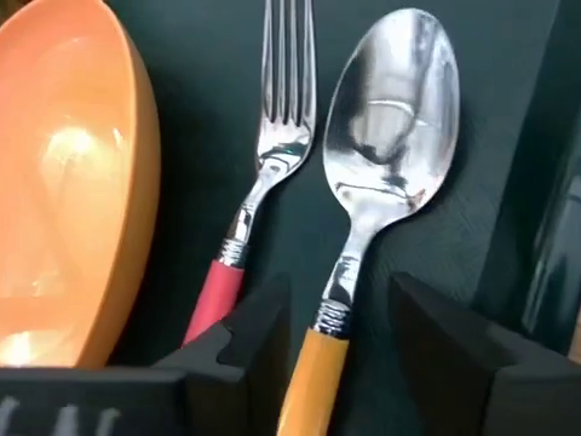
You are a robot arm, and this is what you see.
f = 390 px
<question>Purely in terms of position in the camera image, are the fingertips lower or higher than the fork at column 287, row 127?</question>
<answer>The fingertips are lower in the camera image.</answer>
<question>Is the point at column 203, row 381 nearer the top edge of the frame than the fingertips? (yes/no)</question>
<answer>No.</answer>
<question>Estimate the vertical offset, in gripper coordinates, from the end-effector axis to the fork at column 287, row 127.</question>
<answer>The gripper should go 3.6cm up.</answer>
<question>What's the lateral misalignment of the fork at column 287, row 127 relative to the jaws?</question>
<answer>Something like 1.5cm left.</answer>
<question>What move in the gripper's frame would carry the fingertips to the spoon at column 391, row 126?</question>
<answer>You'd move 1.6cm right, 4.1cm up and 2.2cm forward.</answer>
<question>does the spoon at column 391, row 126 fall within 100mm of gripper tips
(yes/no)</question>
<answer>yes</answer>
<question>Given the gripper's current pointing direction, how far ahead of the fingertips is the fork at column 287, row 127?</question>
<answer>About 5.5cm.</answer>
